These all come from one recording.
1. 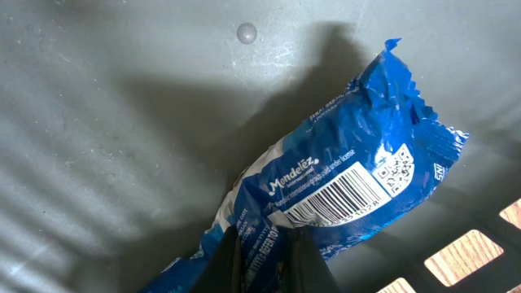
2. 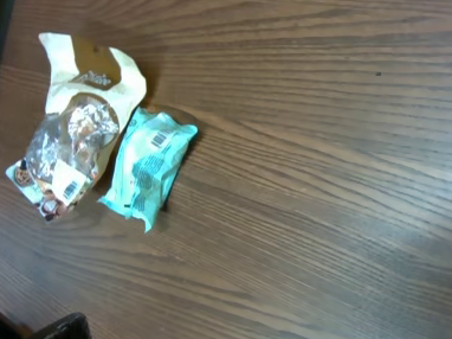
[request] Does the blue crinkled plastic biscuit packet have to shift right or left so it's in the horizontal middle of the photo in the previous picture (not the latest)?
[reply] Left
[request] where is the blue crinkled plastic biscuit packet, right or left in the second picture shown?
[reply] Left
